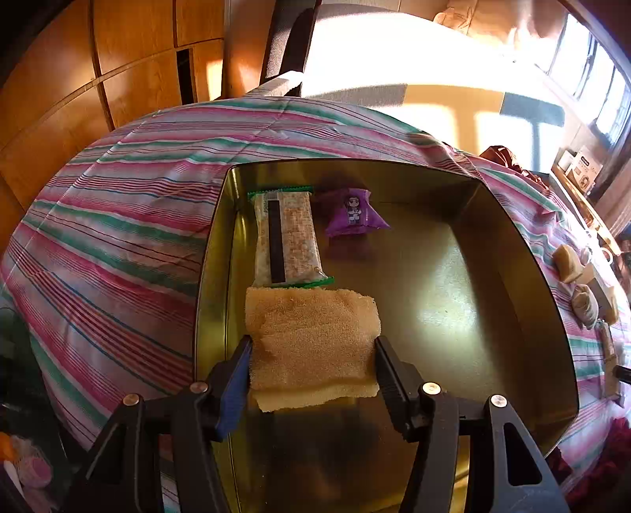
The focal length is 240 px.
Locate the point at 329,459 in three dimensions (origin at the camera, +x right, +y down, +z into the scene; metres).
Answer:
(0.010, 0.118, 0.123)

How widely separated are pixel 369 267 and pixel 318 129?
257 mm

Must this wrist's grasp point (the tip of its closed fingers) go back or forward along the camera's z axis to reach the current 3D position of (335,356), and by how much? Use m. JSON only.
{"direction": "back", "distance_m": 0.025}

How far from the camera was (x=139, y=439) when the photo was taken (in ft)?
0.147

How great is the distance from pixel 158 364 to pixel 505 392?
28.9 centimetres

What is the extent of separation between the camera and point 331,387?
0.101m

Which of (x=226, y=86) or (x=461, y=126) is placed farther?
(x=226, y=86)

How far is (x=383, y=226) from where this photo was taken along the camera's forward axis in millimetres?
204

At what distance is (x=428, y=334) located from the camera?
175mm

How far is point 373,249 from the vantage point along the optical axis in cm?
21.5

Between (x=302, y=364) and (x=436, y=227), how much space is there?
0.218 meters

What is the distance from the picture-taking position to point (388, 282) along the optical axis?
0.648ft

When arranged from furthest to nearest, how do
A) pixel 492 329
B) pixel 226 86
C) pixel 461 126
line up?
1. pixel 226 86
2. pixel 461 126
3. pixel 492 329

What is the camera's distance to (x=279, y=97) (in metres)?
0.358

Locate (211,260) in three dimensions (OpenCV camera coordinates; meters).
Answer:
(-0.064, -0.010, 0.144)

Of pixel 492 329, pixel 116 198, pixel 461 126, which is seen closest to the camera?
pixel 492 329

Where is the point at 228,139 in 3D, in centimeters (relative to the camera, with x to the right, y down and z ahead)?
(-12.7, -20.5, 30.7)

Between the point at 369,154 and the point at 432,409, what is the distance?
1.082 feet

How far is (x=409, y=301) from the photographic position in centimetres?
19.0

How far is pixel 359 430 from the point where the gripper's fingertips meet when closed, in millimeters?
73

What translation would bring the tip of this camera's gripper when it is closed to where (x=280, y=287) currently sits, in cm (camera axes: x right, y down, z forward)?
(-2.2, -2.7, 3.6)

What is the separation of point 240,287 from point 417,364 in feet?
0.485

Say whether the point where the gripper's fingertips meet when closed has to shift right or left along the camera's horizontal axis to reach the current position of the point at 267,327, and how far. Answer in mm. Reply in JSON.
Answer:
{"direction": "left", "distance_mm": 21}

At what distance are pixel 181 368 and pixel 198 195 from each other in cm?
18.7

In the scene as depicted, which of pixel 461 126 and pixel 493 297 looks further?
pixel 461 126

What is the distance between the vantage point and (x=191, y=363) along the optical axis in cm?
14.8

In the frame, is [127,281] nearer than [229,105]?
Yes
